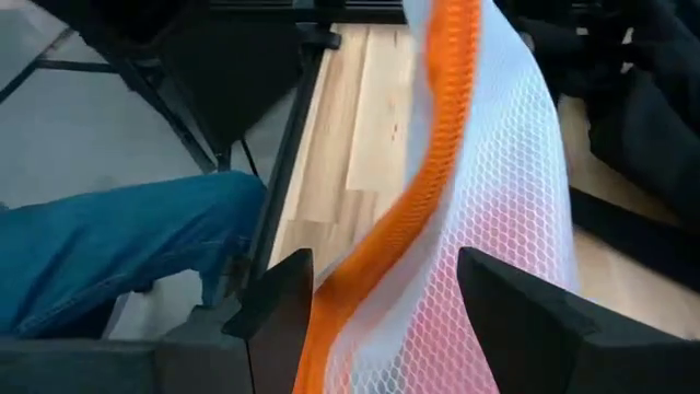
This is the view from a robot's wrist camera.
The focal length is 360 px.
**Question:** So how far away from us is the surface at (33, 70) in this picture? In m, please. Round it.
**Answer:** 1.83 meters

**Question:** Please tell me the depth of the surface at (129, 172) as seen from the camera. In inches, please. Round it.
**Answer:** 56 inches

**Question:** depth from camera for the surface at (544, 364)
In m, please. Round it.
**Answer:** 0.07 meters

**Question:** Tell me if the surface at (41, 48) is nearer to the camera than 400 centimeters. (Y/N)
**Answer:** Y

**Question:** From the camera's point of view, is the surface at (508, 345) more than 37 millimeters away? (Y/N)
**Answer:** Y

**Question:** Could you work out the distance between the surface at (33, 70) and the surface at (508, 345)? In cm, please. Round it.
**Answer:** 255 centimeters

